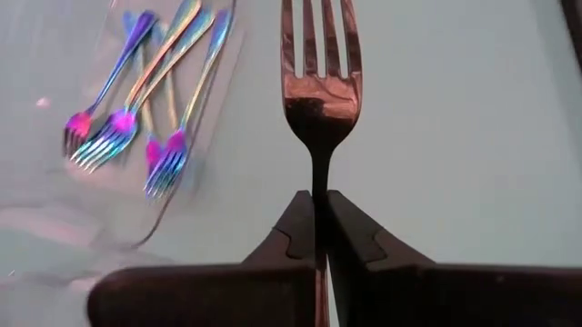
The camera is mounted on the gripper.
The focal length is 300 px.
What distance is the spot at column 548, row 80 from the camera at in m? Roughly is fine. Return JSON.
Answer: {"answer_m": 0.32}
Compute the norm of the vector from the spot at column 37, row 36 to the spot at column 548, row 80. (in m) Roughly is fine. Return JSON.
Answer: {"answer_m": 0.56}
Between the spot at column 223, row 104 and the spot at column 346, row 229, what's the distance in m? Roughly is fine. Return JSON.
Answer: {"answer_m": 0.27}
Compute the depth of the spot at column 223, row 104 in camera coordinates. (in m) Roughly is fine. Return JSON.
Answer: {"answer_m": 0.32}
